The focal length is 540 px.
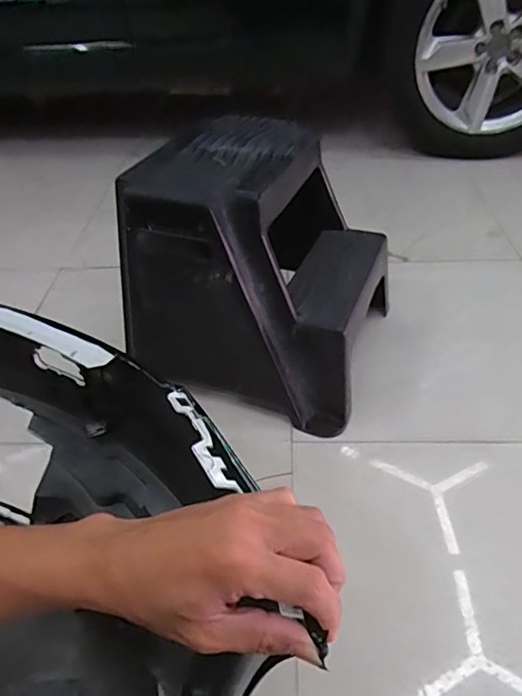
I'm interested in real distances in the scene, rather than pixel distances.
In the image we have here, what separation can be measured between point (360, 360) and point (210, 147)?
50.8 cm

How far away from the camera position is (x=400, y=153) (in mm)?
2022

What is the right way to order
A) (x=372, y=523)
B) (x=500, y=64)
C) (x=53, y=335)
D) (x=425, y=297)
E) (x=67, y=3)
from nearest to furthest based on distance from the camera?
(x=53, y=335)
(x=372, y=523)
(x=425, y=297)
(x=67, y=3)
(x=500, y=64)

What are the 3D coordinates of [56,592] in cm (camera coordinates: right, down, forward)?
(-10.4, 12.5, 27.3)

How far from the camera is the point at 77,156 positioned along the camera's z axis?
209.5 cm

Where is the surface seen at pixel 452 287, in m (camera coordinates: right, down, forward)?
(0.471, -0.148, 1.316)

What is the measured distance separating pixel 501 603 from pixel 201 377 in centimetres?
57.0

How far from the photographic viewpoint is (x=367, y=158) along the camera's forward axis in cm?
196.9

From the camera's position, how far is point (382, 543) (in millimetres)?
778

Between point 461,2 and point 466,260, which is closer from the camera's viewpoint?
point 466,260

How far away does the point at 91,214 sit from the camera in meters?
1.591

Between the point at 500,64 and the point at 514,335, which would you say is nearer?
the point at 514,335

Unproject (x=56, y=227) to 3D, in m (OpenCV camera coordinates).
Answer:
(-0.616, -0.364, 1.615)

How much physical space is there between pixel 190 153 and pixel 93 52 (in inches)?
43.33

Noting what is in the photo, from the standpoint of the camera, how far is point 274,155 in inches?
35.48

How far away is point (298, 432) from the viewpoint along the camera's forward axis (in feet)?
3.124

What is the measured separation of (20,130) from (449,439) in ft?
6.500

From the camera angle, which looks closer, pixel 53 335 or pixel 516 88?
pixel 53 335

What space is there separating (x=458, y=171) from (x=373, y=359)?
1.058 m

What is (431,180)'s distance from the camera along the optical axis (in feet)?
5.899

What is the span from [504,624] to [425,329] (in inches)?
25.40

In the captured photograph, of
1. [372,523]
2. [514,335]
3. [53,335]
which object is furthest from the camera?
[514,335]

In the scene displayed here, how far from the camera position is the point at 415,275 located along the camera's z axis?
1363 millimetres
